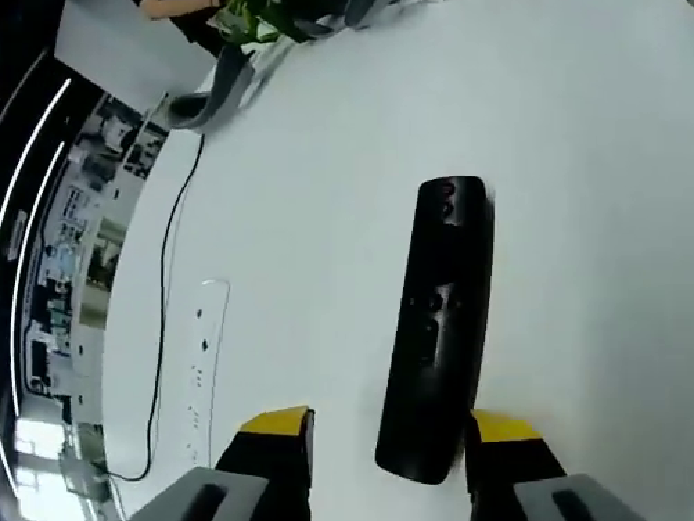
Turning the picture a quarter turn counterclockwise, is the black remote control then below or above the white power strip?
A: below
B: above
B
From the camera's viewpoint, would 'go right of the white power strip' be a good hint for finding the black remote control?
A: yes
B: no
A
